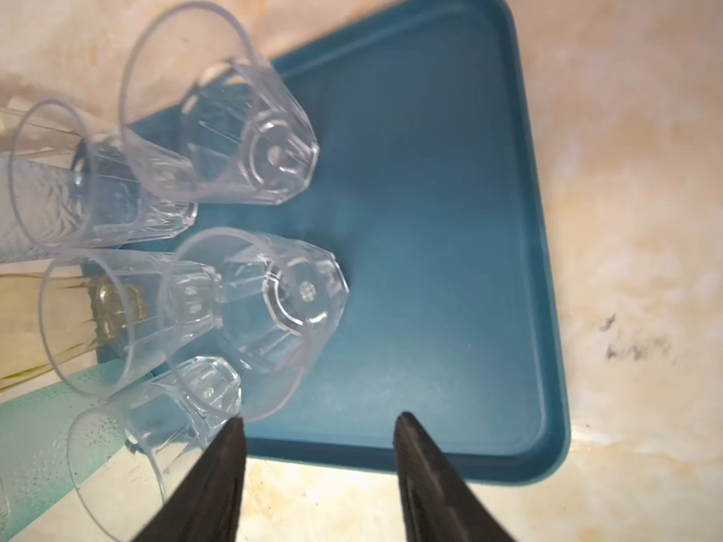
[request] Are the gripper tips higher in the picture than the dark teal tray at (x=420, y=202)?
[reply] no
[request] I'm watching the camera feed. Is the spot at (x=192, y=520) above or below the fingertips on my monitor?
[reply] below
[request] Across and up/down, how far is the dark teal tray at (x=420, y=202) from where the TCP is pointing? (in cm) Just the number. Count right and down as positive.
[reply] (6.2, -3.3)
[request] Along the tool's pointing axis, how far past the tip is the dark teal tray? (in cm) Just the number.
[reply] 12.8
